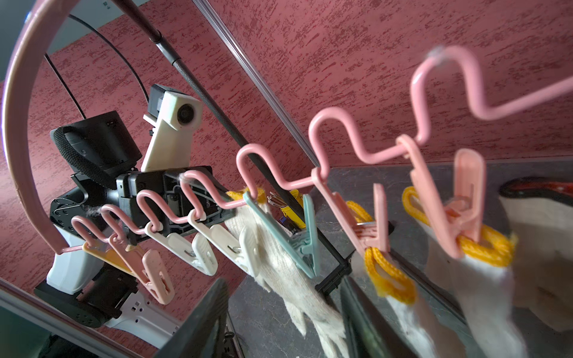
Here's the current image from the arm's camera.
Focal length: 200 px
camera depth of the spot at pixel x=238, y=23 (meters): 0.75
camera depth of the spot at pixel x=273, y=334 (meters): 0.54
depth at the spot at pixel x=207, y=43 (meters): 0.81
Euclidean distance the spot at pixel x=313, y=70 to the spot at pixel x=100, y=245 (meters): 0.67
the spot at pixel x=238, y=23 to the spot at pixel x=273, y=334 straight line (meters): 0.97
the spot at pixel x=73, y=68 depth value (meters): 0.63
